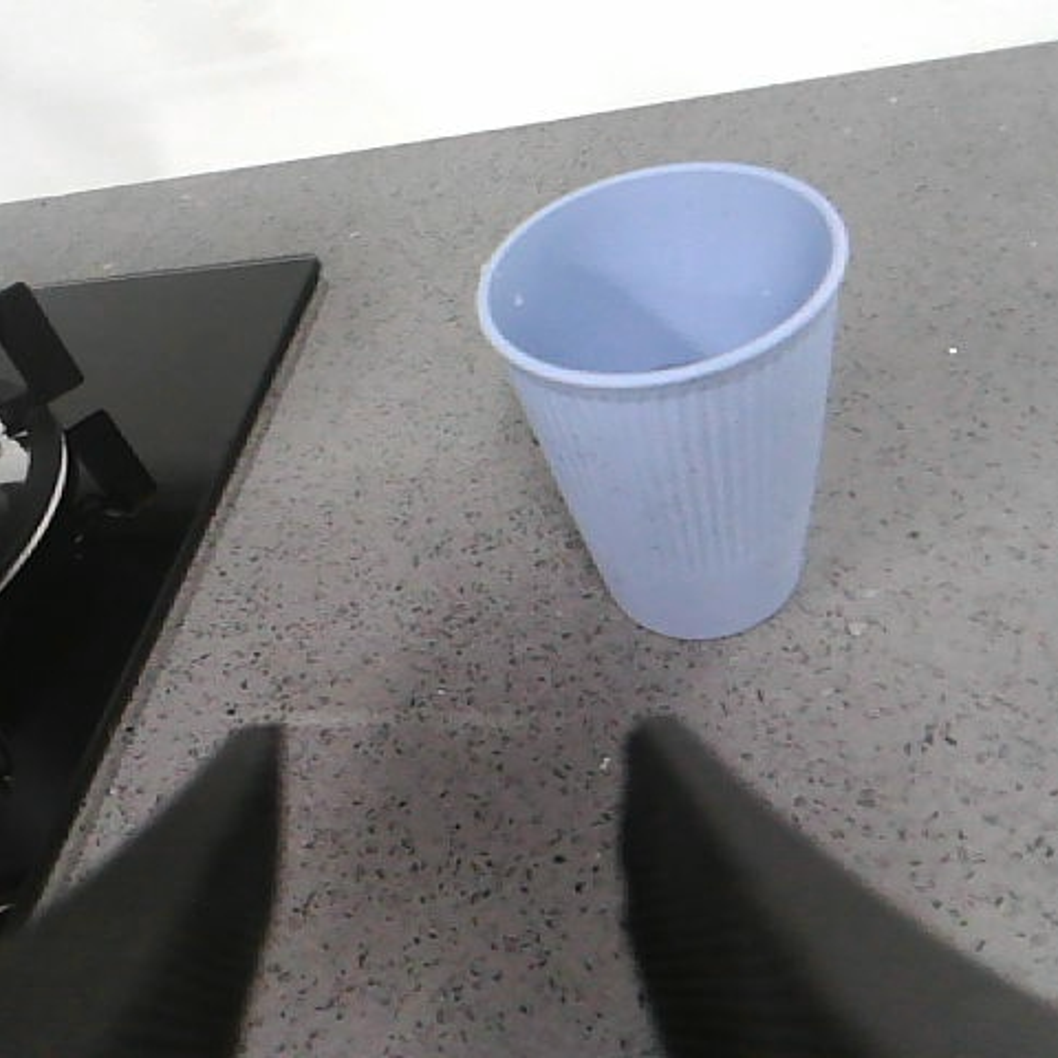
(1) What distance separates the cup at pixel column 679, row 397 from the camera? [inches] Just the number.
Solution: 8.6
(2) Would you mind estimating how wide the cup at pixel column 679, row 397 is? [inches] Just the number.
Solution: 2.9
(3) Longest side of the cup at pixel column 679, row 397 — how long? [inches] Just the number.
Solution: 4.7
